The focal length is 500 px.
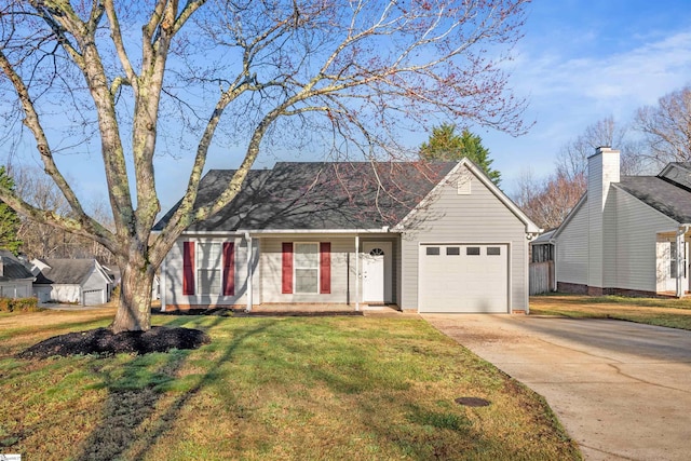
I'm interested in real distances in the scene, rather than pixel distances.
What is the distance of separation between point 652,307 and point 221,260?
14802 millimetres

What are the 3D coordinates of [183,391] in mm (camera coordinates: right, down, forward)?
(-1902, 1883, 5797)

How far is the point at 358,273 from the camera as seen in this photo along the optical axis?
54.3 ft

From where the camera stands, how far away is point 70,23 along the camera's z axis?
8.55m

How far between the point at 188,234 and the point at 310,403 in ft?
37.6

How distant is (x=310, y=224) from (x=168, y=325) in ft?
18.3

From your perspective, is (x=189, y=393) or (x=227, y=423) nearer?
(x=227, y=423)

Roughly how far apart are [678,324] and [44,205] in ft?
170

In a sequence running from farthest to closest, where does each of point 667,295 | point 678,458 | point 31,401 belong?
point 667,295
point 31,401
point 678,458

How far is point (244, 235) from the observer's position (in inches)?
626

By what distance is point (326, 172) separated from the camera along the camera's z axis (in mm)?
17797

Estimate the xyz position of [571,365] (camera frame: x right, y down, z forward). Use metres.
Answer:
(3.55, 2.12, 7.77)

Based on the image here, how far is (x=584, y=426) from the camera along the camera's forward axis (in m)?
4.86

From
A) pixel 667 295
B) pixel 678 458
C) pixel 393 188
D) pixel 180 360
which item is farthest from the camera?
pixel 667 295

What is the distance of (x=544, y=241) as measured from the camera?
97.3ft

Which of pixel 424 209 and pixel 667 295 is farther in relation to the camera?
pixel 667 295

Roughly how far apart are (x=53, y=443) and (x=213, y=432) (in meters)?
1.33

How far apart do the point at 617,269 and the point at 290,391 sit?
21.4 metres

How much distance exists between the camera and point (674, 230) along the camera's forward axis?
1884 cm

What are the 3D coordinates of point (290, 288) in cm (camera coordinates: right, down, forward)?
(-182, 194, 1650)

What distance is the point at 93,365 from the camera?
6988mm

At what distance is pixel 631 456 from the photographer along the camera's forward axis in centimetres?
414

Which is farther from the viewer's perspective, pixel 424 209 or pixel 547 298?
pixel 547 298
